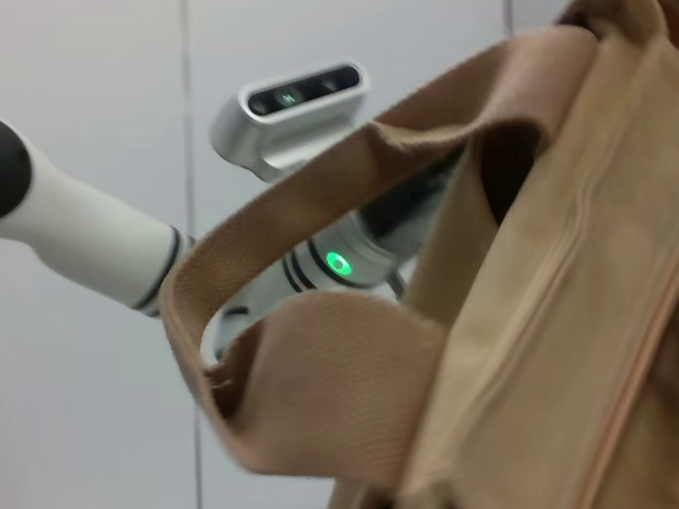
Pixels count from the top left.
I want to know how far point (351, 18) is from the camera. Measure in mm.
~938 millimeters
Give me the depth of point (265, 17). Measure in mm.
~915 millimeters
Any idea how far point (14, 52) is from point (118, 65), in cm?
~10.1 centimeters
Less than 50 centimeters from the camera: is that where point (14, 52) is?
nope
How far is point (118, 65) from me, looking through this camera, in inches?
~34.4 inches
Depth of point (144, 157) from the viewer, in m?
~0.878 meters
